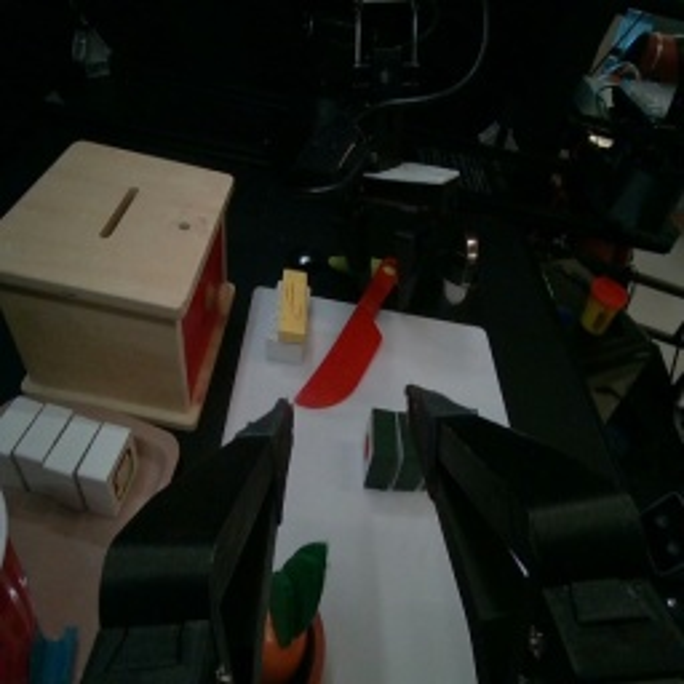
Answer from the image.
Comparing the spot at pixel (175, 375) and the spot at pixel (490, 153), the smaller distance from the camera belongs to the spot at pixel (175, 375).
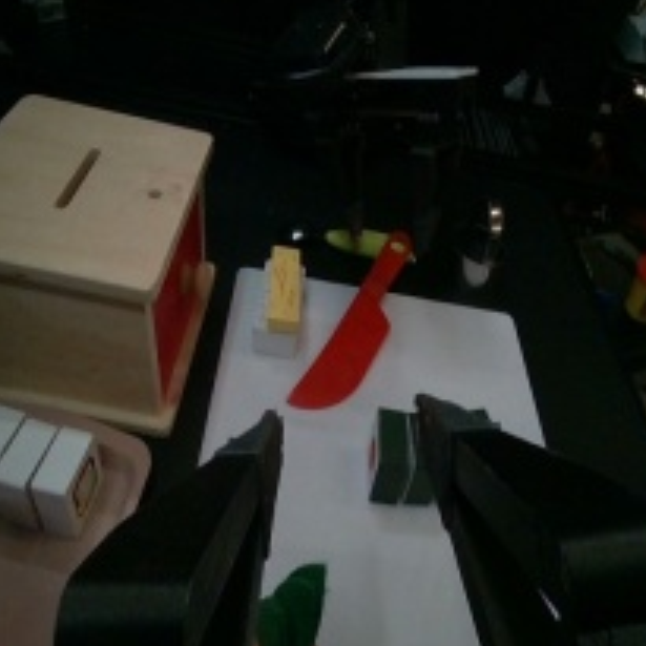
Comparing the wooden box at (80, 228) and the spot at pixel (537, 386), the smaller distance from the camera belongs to the wooden box at (80, 228).
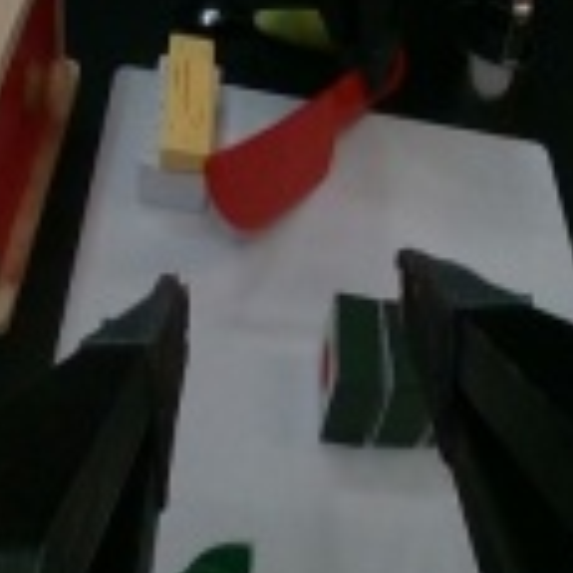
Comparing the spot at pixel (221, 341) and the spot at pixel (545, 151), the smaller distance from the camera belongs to the spot at pixel (221, 341).
